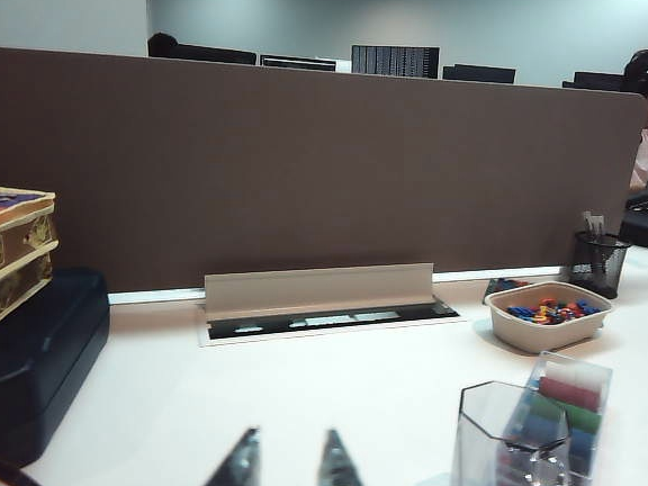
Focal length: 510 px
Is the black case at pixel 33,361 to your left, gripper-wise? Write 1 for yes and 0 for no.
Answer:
1
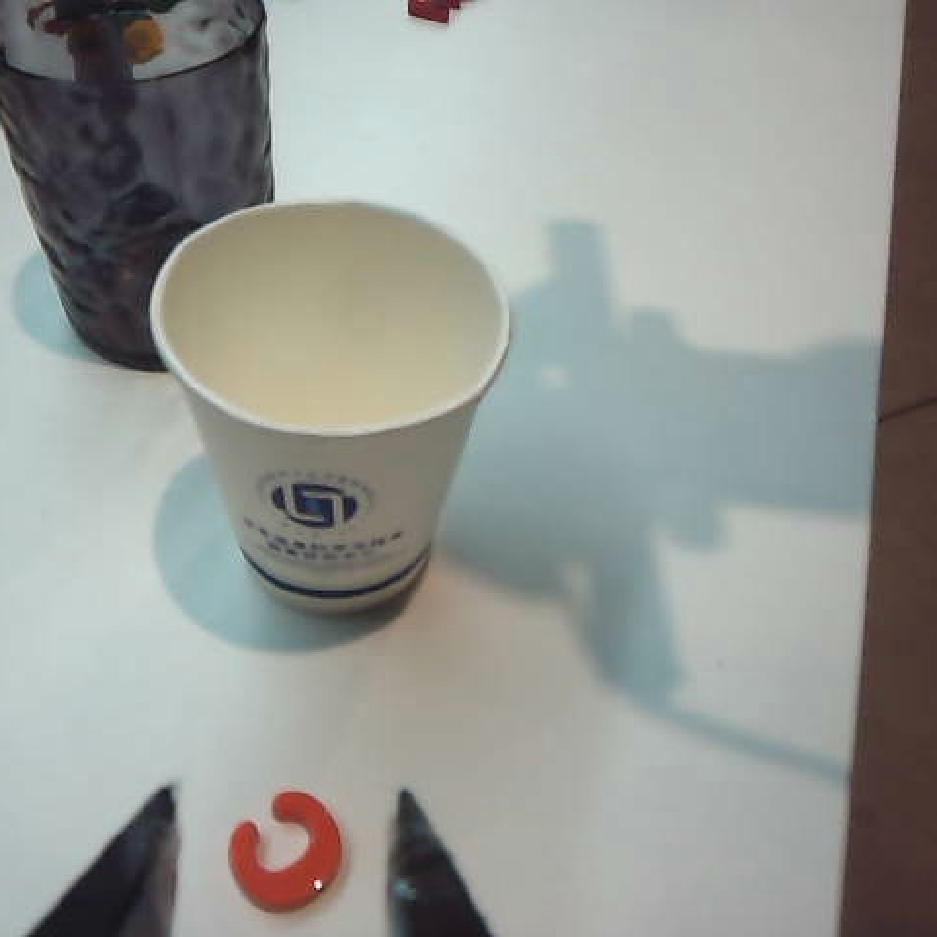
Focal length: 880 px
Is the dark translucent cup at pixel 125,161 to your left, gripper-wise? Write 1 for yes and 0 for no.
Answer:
1
